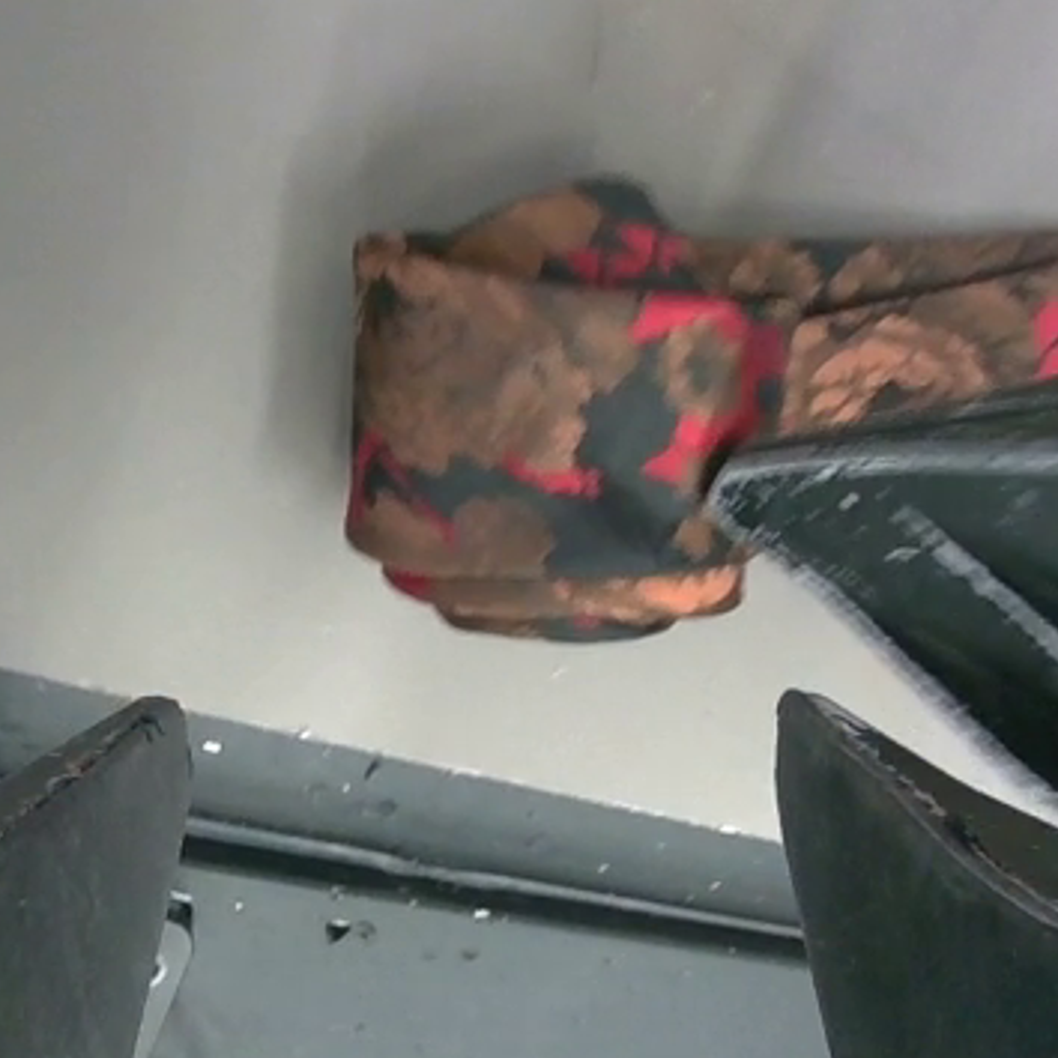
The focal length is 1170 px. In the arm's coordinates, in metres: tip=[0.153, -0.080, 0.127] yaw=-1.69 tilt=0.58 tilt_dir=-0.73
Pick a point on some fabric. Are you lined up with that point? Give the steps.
Fabric: at (569, 357)
Spot straight below the gripper: (286, 453)
Offset right in the image ≈ 0.040 m
Offset up in the image ≈ 0.030 m
Image right, in the arm's axes = (cos(yaw), sin(yaw)) = (cos(-1.69), sin(-1.69)) = (-0.119, -0.993)
Image up, in the arm's axes = (-sin(yaw), cos(yaw)) = (0.993, -0.119)
Move = offset right · image right + offset up · image up = 0.040 · (-0.119, -0.993) + 0.030 · (0.993, -0.119) = (0.025, -0.043) m
Target = tip + move = (0.153, -0.080) + (0.025, -0.043) = (0.178, -0.123) m
Distance to move = √(0.025² + (-0.043)²) = 0.050 m
Lined up (within 0.02 m)? 0.050 ≥ 0.02, so no
